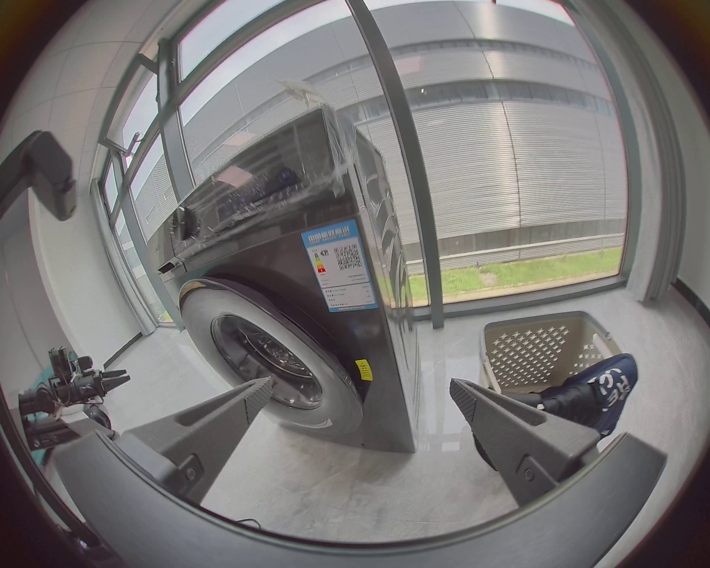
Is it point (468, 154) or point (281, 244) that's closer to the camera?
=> Point (281, 244).
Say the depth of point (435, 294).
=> 896 mm.
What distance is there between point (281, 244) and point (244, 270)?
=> 87 mm.
